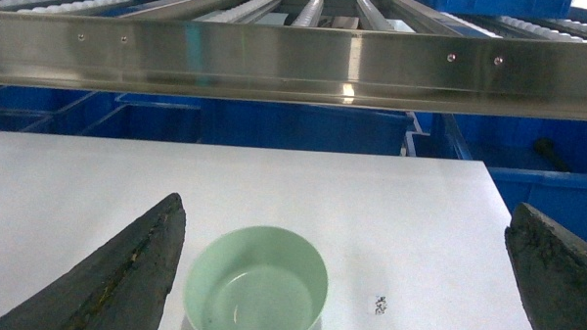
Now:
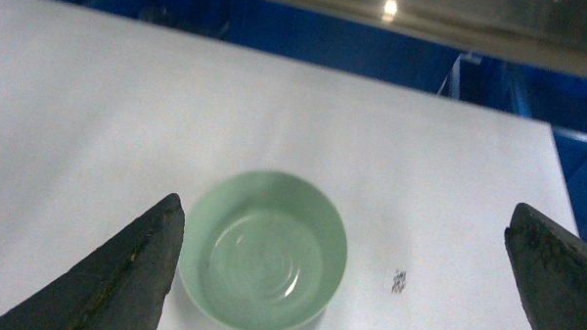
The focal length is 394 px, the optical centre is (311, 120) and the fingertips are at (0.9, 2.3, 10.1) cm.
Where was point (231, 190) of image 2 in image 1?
[224, 249]
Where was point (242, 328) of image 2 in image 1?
out of view
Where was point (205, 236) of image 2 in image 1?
[206, 293]
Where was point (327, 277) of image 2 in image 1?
[315, 307]
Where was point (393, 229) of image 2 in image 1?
[369, 263]
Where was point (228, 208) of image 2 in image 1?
[223, 267]
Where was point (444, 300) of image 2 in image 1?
[422, 312]
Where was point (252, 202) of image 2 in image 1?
[243, 261]
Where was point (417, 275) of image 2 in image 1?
[395, 297]
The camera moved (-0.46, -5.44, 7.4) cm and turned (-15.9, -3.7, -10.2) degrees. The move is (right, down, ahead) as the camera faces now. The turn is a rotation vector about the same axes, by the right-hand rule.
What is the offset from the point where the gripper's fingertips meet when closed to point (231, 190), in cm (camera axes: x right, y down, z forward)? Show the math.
Same point in image 1: (224, 249)
Lens distortion: small
With the camera's turn undone = (224, 249) rotated by (15.9, 3.7, 10.2) degrees = (243, 121)
Parallax in y = 121 - 190 = -69 px
Pixels from centre = 121 - 120 = 1 px
Depth = (focal length · move down - pixels from centre · move ahead) / parallax = (394 · (-5.44) - 1 · 7.4) / (-69) = (-2143.36 - 7.4) / (-69) = -2150.76 / (-69) = 31.2 cm
Right of the camera = (x - centre x) · depth / focal length = (231 - 311) · 31.2 / 394 = -6.3 cm
Down from the camera = (y - centre y) · depth / focal length = (190 - 120) · 31.2 / 394 = 5.5 cm
Offset = (right, down, depth) - fingertips = (-6.3, 5.5, 31.2) - (0.9, 2.3, 10.1) = (-7.2, 3.2, 21.1) cm
Between the fingers? no
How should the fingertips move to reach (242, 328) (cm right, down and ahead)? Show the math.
Same point in image 1: out of view, so can't triangulate
Estimated depth ≈ 26.8 cm
Right of the camera ≈ -4.8 cm
Down from the camera ≈ 14.3 cm
Offset = (right, down, depth) - fingertips = (-4.8, 14.3, 26.8) - (0.9, 2.3, 10.1) = (-5.7, 12.0, 16.7) cm
Between the fingers? no
